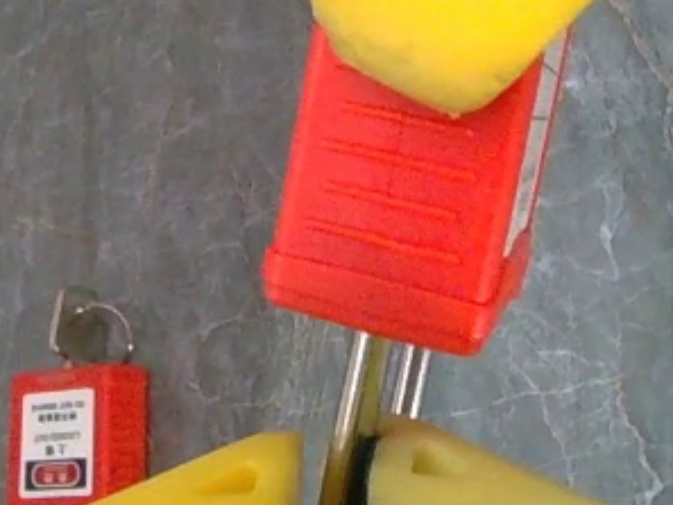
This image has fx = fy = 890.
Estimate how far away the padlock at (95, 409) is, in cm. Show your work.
Real span: about 4.1 cm
Edge pixels: (12, 406), (146, 412)
Apparent span = sqrt((146 - 12)^2 + (412 - 406)^2) = 134 px
Depth = focal length * real span / apparent span = 890 * 4.1 / 134 = 27.2 cm
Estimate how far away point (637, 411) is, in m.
0.217
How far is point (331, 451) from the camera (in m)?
0.085
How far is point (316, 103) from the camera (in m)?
0.078
